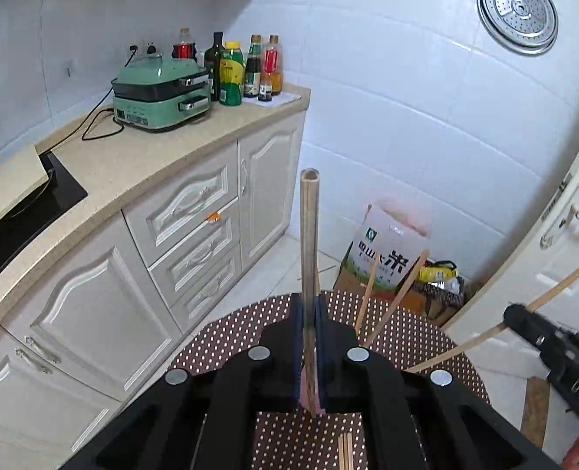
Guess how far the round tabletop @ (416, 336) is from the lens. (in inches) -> 15.9 in.
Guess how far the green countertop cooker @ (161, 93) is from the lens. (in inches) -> 22.8 in.
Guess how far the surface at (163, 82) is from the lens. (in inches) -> 22.1 in.
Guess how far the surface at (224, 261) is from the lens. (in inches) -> 39.9 in.
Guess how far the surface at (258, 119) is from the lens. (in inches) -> 30.4 in.
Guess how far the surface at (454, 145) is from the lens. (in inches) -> 29.9 in.
